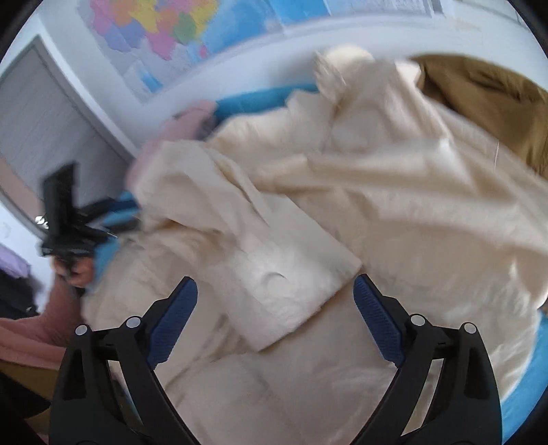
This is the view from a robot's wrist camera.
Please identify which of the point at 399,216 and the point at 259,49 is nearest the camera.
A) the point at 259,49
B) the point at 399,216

B

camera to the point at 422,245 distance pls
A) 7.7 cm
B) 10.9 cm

B

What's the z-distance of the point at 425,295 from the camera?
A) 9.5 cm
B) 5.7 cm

A

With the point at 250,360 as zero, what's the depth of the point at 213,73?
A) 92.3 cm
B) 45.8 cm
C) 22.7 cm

C

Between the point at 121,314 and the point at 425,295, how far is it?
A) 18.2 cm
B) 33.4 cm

B

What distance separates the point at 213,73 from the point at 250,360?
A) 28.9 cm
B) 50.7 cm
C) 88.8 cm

B

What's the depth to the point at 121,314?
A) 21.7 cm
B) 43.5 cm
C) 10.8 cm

A

